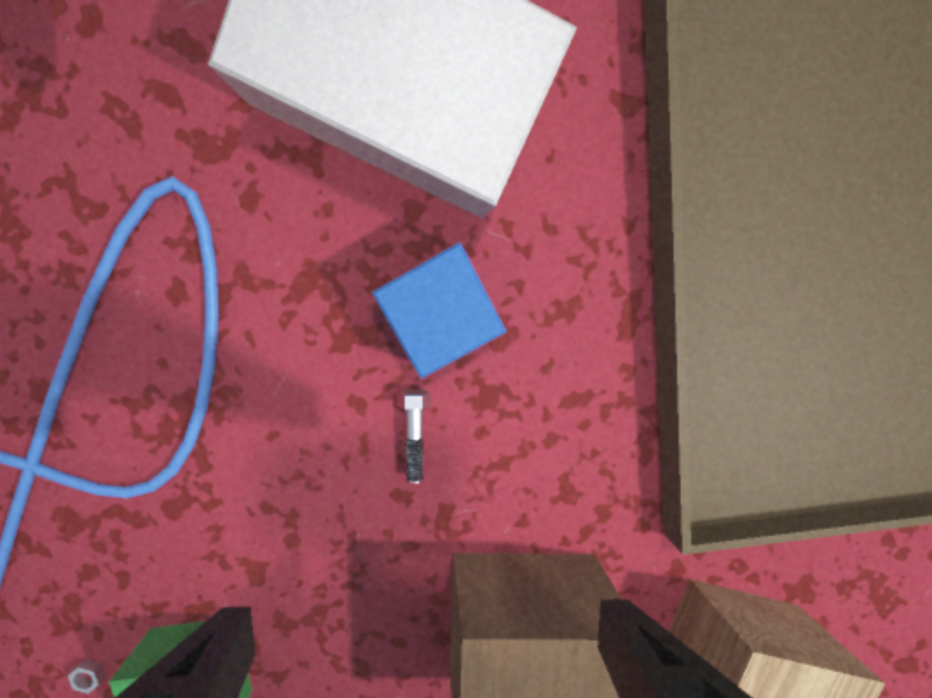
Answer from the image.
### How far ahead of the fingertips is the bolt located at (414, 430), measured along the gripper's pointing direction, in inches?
around 3.4 in

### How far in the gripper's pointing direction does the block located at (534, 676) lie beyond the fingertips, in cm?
around 4.4 cm

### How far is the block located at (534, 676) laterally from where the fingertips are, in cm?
right: 3.0 cm

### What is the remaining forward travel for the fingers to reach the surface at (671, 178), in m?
around 0.080 m

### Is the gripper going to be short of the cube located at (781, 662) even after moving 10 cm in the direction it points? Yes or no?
no

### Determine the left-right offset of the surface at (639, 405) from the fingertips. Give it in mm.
right: 72 mm

